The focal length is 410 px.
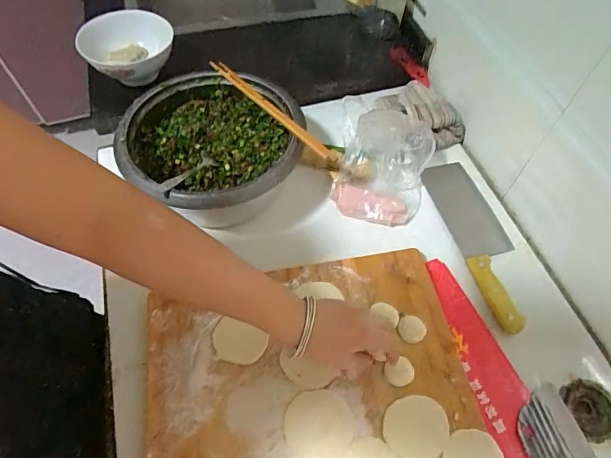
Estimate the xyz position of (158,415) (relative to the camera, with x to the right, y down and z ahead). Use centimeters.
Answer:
(-16.6, 20.9, 46.5)

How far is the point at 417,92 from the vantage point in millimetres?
739

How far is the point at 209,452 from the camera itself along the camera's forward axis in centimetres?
44.3

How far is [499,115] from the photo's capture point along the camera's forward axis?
0.741m

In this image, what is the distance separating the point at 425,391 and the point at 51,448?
42.5 centimetres

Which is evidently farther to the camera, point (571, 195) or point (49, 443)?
point (571, 195)

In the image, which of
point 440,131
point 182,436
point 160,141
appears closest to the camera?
point 182,436

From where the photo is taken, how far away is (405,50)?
74.8 cm

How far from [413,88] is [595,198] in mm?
349

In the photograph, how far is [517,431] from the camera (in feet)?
1.566

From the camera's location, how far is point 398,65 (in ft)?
2.514

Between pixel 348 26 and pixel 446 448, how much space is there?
0.767m

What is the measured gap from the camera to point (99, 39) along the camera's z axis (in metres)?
0.723

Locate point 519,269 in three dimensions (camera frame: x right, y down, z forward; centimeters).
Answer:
(30.4, 5.7, 58.9)

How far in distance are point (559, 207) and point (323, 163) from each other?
0.349 metres

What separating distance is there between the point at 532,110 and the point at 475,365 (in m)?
0.435

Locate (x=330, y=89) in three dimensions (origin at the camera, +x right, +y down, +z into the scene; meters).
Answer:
(0.046, -0.260, 0.774)

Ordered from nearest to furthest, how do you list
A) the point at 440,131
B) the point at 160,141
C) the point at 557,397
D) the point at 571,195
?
the point at 557,397, the point at 571,195, the point at 160,141, the point at 440,131

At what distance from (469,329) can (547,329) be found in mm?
102

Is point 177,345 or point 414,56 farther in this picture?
point 414,56

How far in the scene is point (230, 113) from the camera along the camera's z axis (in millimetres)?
650

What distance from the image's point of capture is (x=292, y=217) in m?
0.635

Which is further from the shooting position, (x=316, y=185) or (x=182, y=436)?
(x=316, y=185)
